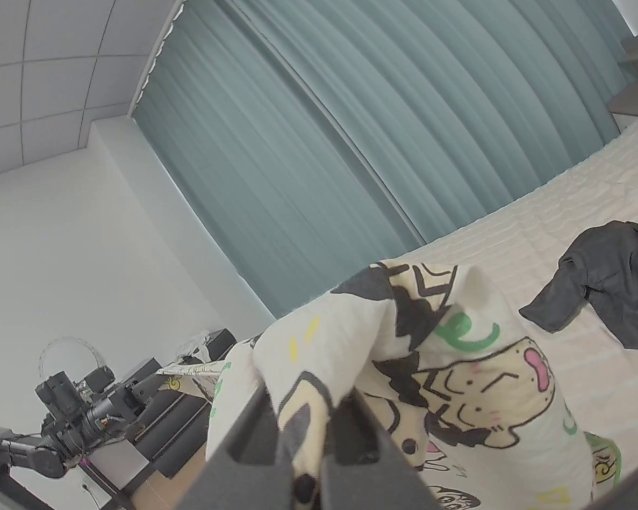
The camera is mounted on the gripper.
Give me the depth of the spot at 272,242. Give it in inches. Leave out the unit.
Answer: 90.0
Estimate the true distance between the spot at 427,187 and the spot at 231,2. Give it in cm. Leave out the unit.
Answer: 184.7
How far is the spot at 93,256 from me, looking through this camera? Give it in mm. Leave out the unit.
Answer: 2022
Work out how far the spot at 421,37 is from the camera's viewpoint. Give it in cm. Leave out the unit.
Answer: 114.1
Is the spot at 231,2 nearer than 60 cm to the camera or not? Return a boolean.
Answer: false
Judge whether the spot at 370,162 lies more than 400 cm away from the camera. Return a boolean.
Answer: false
